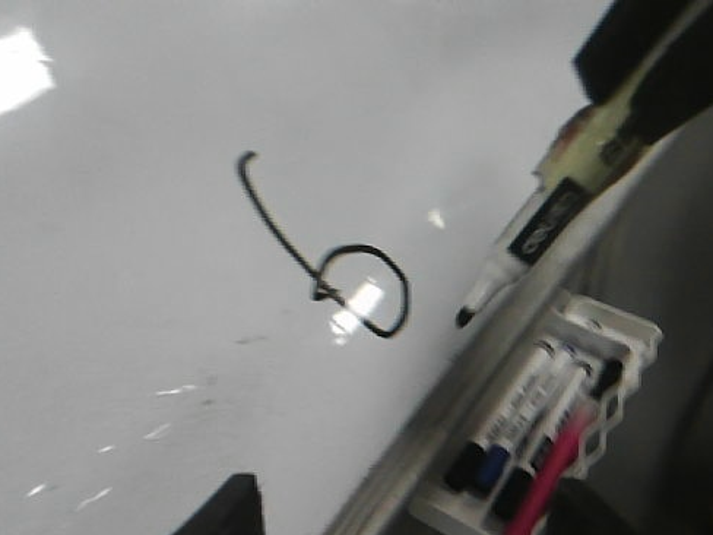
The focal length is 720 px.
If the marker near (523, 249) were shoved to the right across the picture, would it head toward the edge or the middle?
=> The edge.
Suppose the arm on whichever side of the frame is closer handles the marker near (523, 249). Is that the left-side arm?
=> No.
